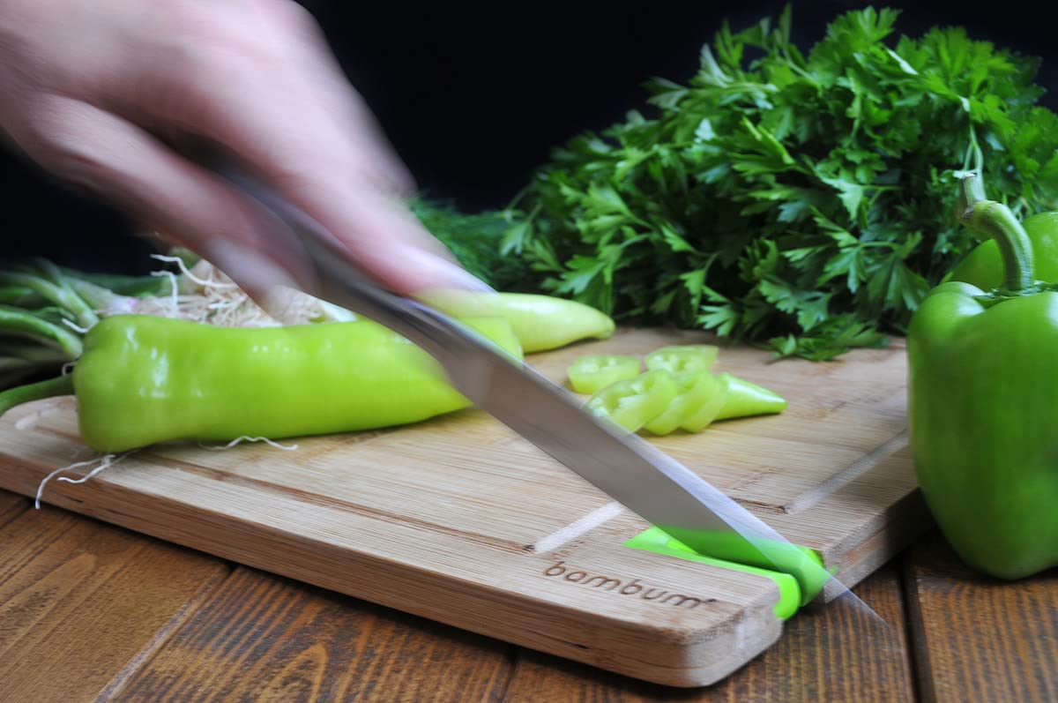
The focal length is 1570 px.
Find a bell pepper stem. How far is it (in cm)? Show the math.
Location: (1000, 232)
Edge pixels: (963, 178), (1031, 284)
Span in pixels = sqrt((1031 - 963)**2 + (284 - 178)**2) = 126 px
Real span ~ 4.2 cm
Distance = focal length * real span / span in pixels = 1570 * 4.2 / 126 = 52.3 cm
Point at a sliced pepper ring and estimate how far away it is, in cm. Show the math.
Location: (634, 400)
Edge pixels: (589, 412), (675, 386)
Span in pixels = sqrt((675 - 589)**2 + (412 - 386)**2) = 90 px
Real span ~ 3.6 cm
Distance = focal length * real span / span in pixels = 1570 * 3.6 / 90 = 62.8 cm
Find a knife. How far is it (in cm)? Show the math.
Location: (549, 413)
Edge pixels: (215, 168), (845, 591)
Span in pixels = sqrt((845 - 215)**2 + (591 - 168)**2) = 759 px
Real span ~ 23.0 cm
Distance = focal length * real span / span in pixels = 1570 * 23.0 / 759 = 47.6 cm
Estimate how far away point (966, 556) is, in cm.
51.1
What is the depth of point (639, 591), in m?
0.471
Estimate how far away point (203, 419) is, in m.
0.626
